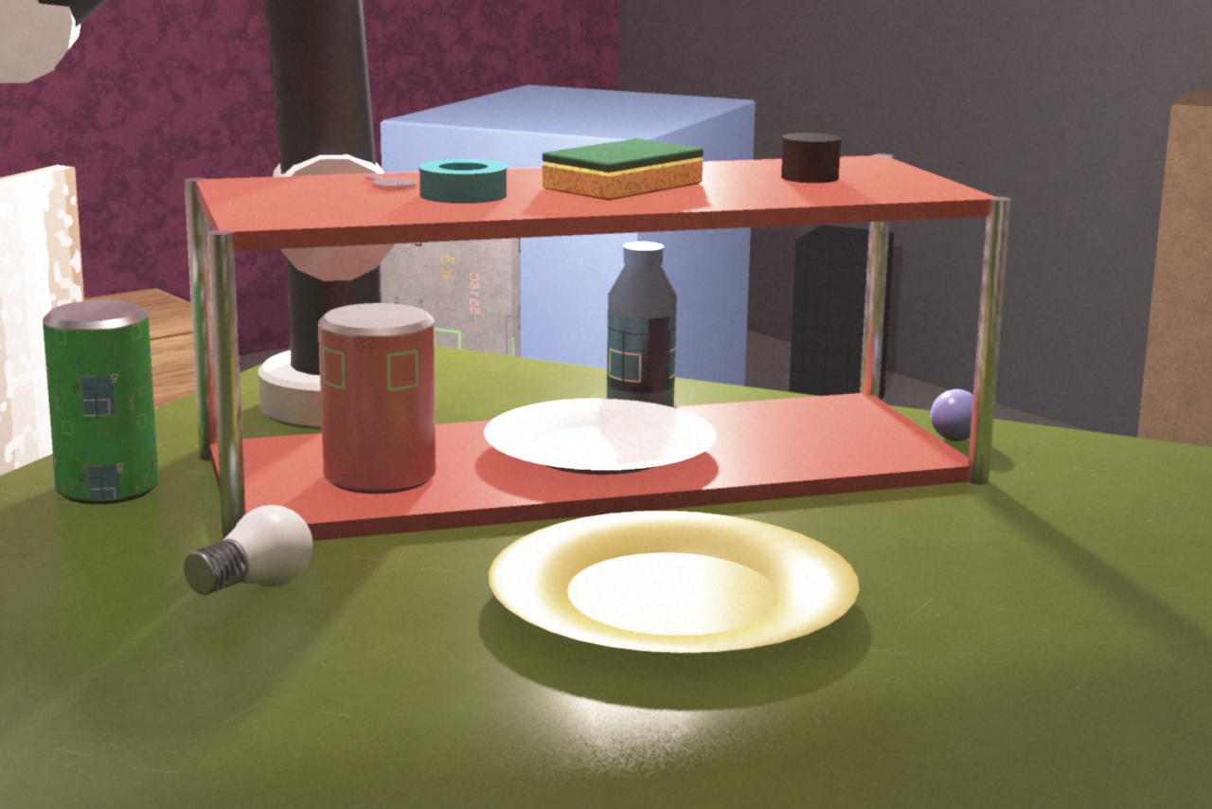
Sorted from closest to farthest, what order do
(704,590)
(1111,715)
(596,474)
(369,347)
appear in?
(1111,715) < (704,590) < (369,347) < (596,474)

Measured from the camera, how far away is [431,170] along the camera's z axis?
115.6 cm

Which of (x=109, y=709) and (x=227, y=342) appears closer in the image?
(x=109, y=709)

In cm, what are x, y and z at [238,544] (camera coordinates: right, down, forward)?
(-20.6, 7.8, 102.7)

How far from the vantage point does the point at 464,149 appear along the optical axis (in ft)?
9.683

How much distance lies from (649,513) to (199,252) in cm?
35.6

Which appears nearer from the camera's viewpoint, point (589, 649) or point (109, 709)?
point (109, 709)

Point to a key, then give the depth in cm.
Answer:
[391,183], 119.9 cm

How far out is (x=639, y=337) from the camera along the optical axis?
1.379 m

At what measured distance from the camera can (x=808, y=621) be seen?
3.240ft

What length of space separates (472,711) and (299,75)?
1.844 feet

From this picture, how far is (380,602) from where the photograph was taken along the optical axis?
103.8cm

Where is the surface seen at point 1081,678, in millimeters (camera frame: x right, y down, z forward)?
(248, 143, 954)

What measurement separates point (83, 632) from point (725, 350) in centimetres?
241.0

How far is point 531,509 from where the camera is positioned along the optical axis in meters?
1.164

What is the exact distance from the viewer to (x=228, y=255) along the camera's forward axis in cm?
105.7

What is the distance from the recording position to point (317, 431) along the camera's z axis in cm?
133.9

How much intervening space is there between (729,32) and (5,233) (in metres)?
3.798
